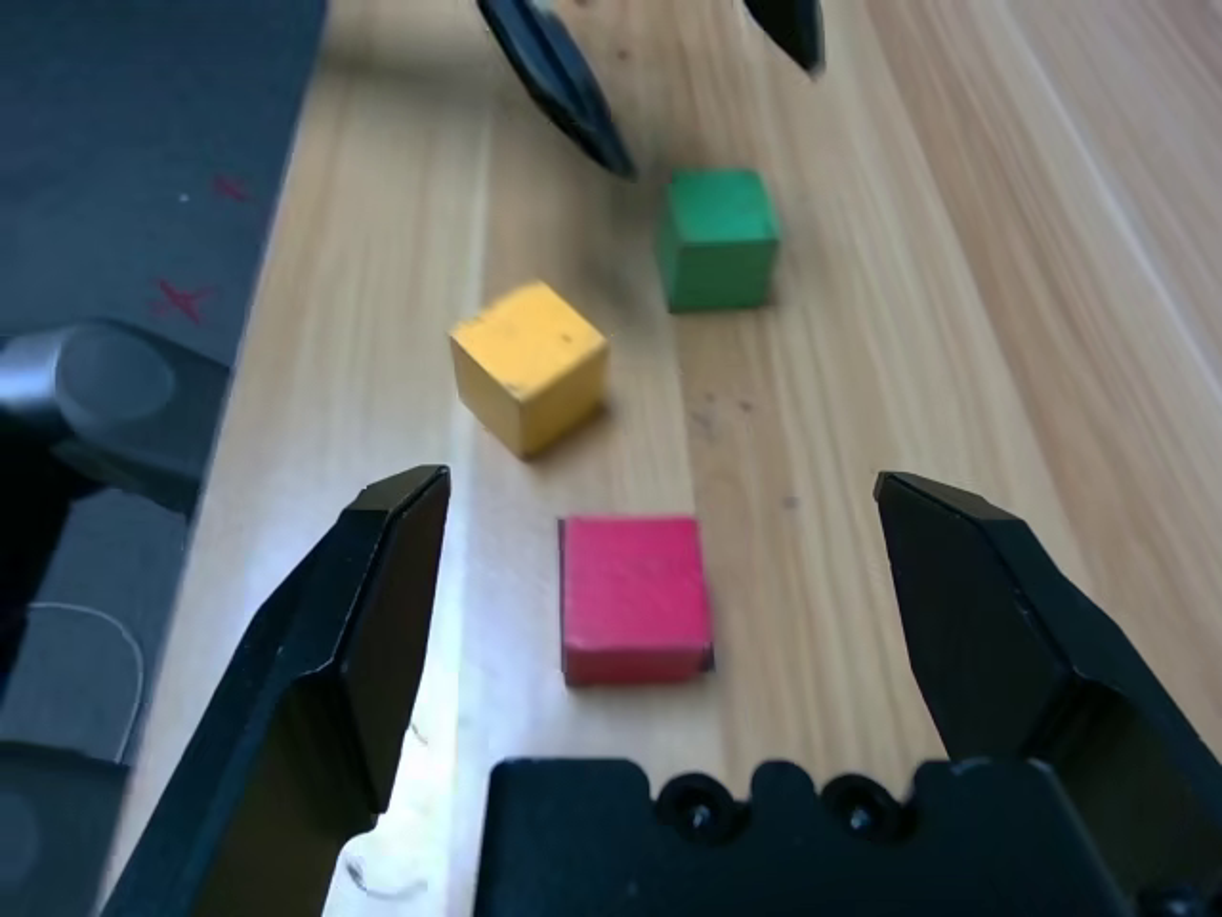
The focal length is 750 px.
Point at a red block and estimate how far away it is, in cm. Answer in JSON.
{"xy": [634, 598], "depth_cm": 21.0}
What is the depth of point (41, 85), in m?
1.494
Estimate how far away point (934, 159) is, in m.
0.374
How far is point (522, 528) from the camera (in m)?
0.261
